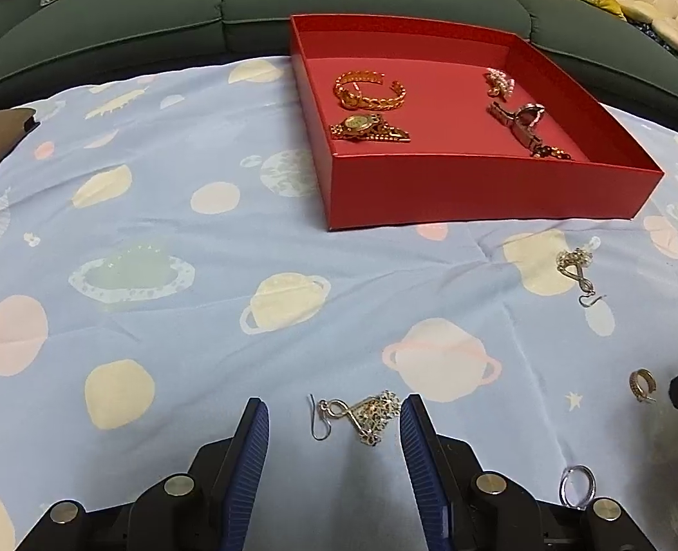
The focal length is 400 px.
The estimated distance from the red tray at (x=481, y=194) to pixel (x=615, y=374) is 0.122 meters.
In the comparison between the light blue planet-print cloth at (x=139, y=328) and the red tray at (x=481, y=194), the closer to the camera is the light blue planet-print cloth.
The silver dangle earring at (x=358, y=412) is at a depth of 0.155 meters.
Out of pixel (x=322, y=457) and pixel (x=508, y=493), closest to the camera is pixel (x=508, y=493).
